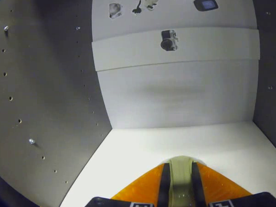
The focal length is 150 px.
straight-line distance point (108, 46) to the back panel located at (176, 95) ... 0.190 m
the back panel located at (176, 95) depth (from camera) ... 0.305 m
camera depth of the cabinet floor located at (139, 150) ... 0.281 m
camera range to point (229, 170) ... 0.178 m
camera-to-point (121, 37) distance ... 0.284 m
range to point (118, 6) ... 0.258 m
